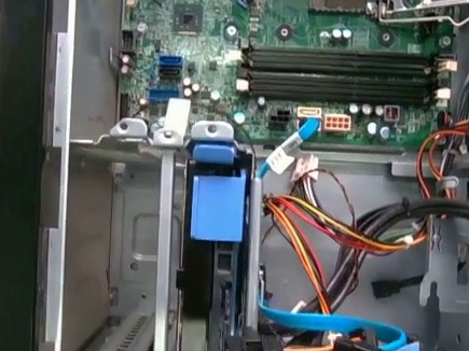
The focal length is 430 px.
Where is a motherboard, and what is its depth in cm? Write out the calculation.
Position in the image: (251, 23)
Edges: (122, 37), (452, 37)
Span in pixels = 452 - 122 = 330 px
Physical span ≈ 24.2 cm
Distance = focal length * physical span / span in pixels = 430 * 24.2 / 330 = 31.5 cm
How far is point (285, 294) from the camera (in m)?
0.33
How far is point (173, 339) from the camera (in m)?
0.18
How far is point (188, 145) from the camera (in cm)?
17.8
